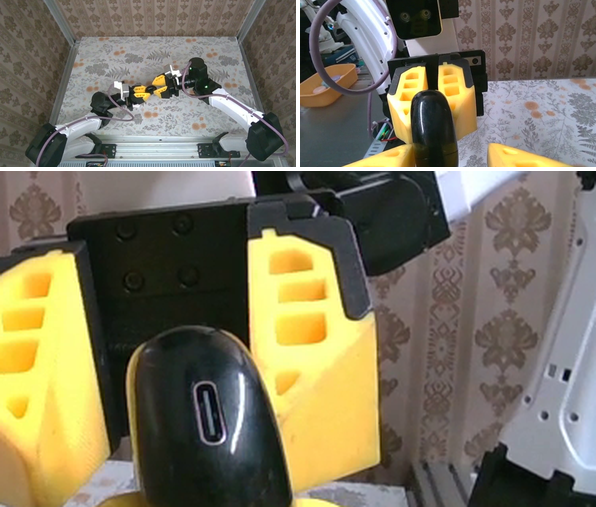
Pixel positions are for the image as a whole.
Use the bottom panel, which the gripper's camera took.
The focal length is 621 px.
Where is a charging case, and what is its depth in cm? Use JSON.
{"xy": [210, 485], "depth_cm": 7.4}
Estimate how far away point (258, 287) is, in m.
0.137
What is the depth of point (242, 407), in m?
0.080
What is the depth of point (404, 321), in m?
0.719
